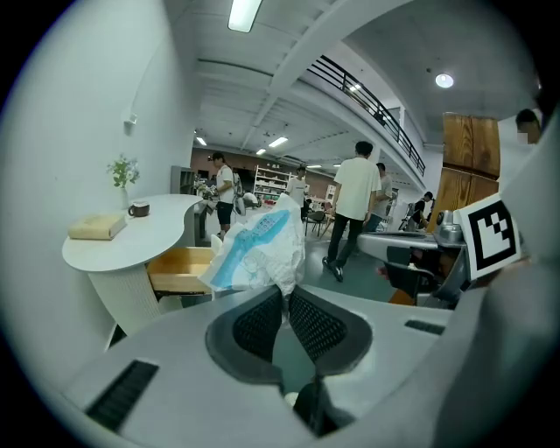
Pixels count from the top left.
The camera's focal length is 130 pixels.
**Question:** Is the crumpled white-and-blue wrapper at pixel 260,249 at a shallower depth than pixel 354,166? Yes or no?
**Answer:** yes

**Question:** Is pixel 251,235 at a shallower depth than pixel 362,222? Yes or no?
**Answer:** yes

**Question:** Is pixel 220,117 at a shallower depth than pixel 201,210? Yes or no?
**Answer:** no

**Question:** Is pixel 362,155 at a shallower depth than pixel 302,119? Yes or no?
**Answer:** yes

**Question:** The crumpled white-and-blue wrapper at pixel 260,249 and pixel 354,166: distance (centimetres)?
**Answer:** Around 165 cm.

